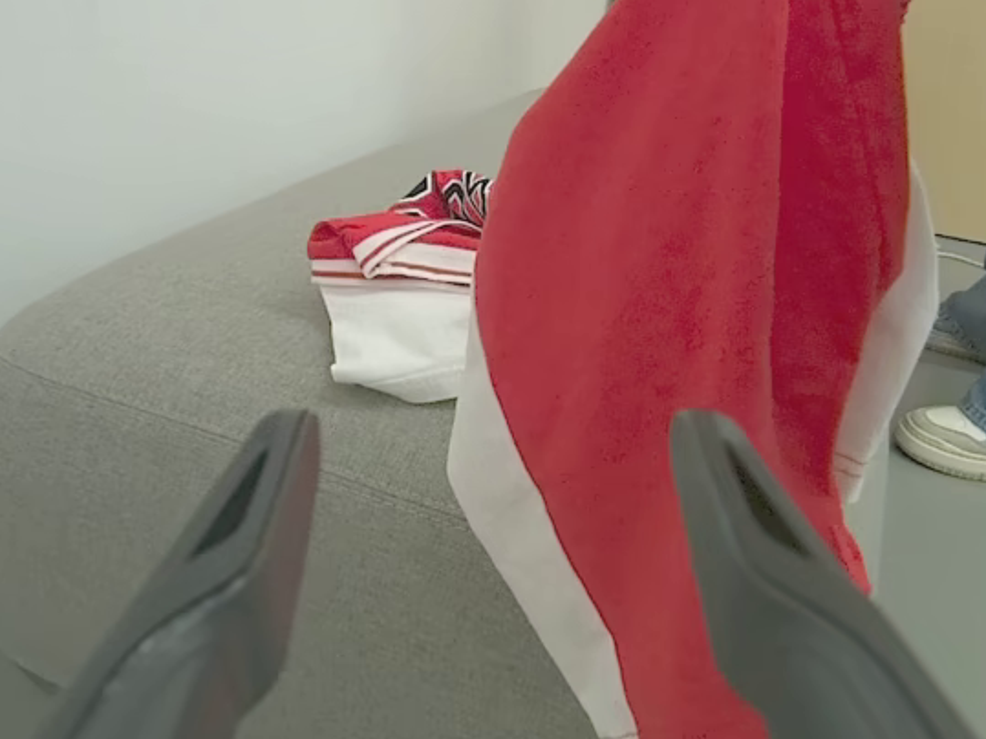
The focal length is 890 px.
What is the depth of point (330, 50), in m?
1.12
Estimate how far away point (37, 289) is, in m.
0.82
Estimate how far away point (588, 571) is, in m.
0.33
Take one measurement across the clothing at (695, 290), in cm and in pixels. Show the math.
Real size ≈ 15.2 cm
Endpoints: (485, 247), (923, 337)
Size in the image = √((923 - 485)² + (337 - 247)²) = 447 px
